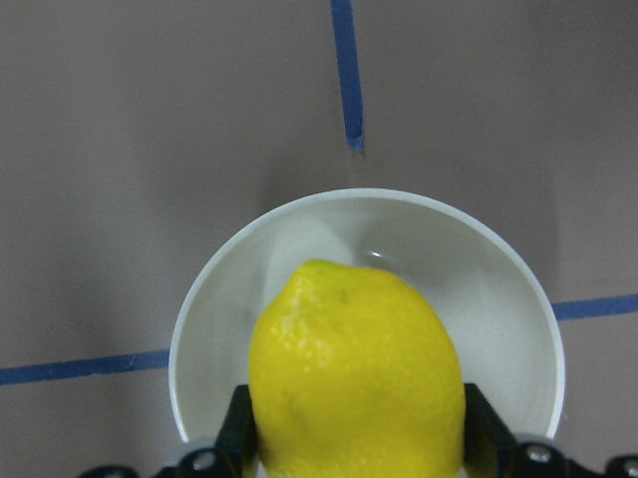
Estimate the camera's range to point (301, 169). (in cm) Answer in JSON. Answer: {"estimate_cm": 23.6}
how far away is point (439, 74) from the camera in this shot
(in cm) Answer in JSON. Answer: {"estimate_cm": 22.4}
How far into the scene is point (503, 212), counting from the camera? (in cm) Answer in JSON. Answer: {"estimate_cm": 23.5}
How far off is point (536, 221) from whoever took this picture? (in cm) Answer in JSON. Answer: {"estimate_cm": 23.5}
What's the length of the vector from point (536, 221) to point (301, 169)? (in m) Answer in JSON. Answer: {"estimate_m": 0.122}
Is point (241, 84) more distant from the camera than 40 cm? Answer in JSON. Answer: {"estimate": false}
